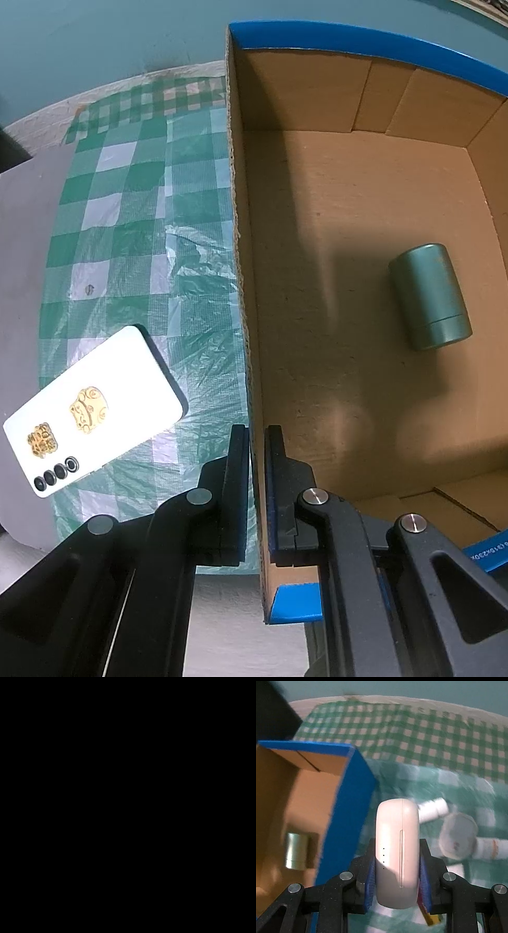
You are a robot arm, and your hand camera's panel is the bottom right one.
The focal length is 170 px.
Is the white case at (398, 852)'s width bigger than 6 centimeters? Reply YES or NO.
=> NO
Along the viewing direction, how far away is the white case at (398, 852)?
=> 9.6 centimeters
